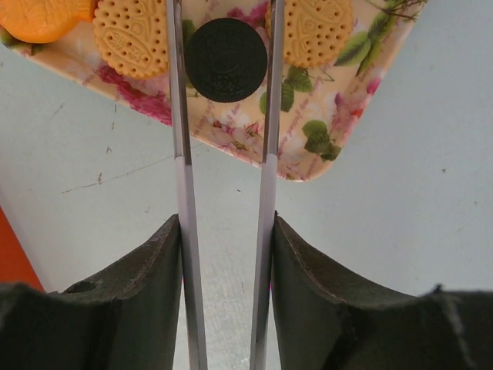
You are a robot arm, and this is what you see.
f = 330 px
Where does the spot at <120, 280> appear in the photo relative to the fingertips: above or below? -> Below.
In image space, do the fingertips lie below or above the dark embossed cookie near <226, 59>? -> Below.
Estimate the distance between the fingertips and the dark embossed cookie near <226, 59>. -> 9.3 cm.
